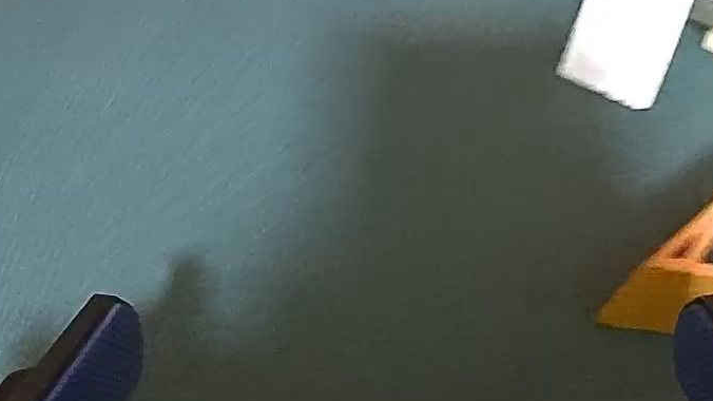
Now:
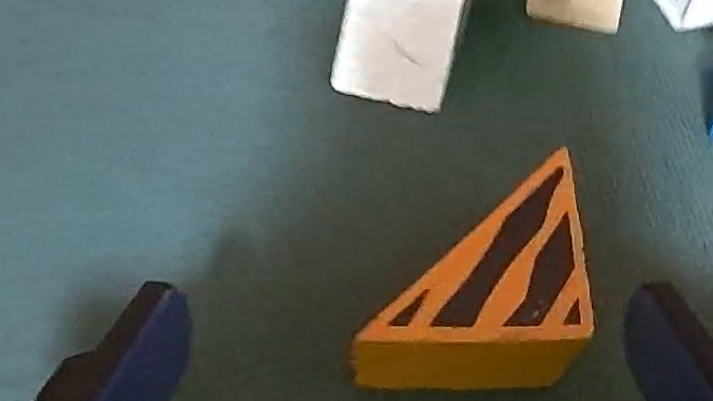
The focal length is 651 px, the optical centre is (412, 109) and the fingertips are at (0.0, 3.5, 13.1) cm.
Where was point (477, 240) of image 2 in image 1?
out of view
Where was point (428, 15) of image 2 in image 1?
[655, 29]
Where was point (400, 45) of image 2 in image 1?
[625, 50]
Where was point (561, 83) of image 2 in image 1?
out of view
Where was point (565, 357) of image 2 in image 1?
out of view
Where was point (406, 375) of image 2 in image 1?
[657, 305]
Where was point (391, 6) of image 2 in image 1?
[624, 16]
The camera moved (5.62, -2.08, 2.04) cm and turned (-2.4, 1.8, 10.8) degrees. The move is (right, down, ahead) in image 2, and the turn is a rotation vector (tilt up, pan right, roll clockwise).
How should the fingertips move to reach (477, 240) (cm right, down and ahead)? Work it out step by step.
Match in image 1: out of view, so can't triangulate
Estimated depth ≈ 11.6 cm
Right of the camera = (x - centre x) · depth / focal length = (477 - 412) · 11.6 / 651 = 1.2 cm
Down from the camera = (y - centre y) · depth / focal length = (240 - 109) · 11.6 / 651 = 2.3 cm
Offset = (right, down, depth) - fingertips = (1.2, 2.3, 11.6) - (0.0, 3.5, 13.1) = (1.2, -1.2, -1.5) cm
If I closed now, would that point be between the fingertips? maybe
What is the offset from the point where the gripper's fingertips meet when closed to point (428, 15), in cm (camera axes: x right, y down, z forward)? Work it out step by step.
Match in image 1: (655, 29)
Lens distortion: small
With the camera's turn undone = (655, 29) rotated by (2.4, -1.8, -10.8) degrees = (612, -40)
Shift in x = 612 - 428 = 184 px
Pixels from centre = 612 - 412 = 200 px
Depth = (focal length · move right - pixels from centre · move ahead) / shift = (651 · 5.62 - 200 · 2.04) / 184 = (3658.62 - 408) / 184 = 3250.62 / 184 = 17.7 cm
Right of the camera = (x - centre x) · depth / focal length = (428 - 412) · 17.7 / 651 = 0.4 cm
Down from the camera = (y - centre y) · depth / focal length = (15 - 109) · 17.7 / 651 = -2.6 cm
Offset = (right, down, depth) - fingertips = (0.4, -2.6, 17.7) - (0.0, 3.5, 13.1) = (0.4, -6.1, 4.6) cm
If I closed now, would that point be between the fingertips? no
